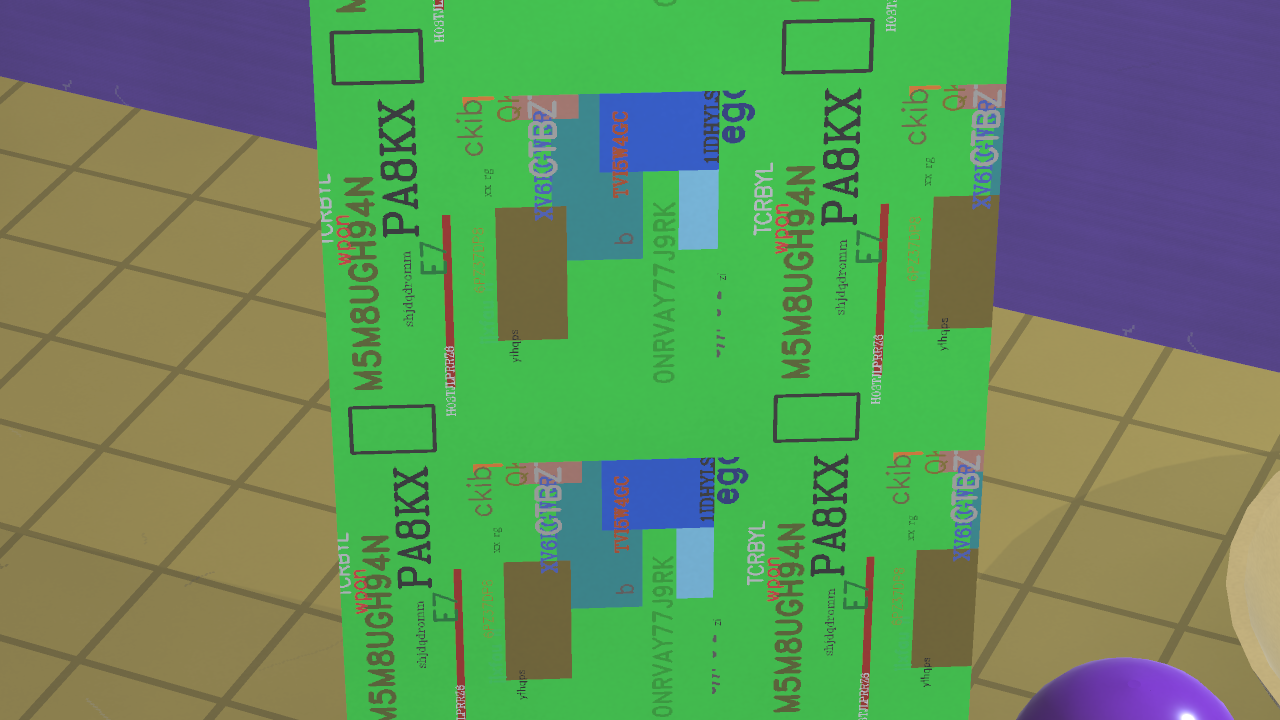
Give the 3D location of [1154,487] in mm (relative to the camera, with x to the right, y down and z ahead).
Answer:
(95, 23, 725)

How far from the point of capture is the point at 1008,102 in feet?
3.762

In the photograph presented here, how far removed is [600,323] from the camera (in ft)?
1.778

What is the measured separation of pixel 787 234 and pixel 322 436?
220 millimetres

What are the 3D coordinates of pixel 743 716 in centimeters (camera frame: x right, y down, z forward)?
(1.5, 5.3, 58.2)

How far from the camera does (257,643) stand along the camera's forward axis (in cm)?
68.6

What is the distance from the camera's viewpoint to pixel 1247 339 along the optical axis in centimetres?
115.5

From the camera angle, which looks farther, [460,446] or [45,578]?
[45,578]

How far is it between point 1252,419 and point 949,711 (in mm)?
179

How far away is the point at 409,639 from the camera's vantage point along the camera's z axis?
1.872 feet

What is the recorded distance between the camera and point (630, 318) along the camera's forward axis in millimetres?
542

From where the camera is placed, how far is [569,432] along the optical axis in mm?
552

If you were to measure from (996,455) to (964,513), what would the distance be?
6.74 inches

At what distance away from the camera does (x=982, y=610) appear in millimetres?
693

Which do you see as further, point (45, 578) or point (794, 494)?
point (45, 578)

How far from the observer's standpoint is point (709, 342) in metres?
0.545

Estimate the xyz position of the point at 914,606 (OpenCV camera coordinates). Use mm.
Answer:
(40, 36, 572)

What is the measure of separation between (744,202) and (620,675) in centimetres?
8.2

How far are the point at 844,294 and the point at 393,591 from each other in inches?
3.15

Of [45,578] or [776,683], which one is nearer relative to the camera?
[776,683]

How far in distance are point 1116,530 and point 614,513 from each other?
0.178 metres
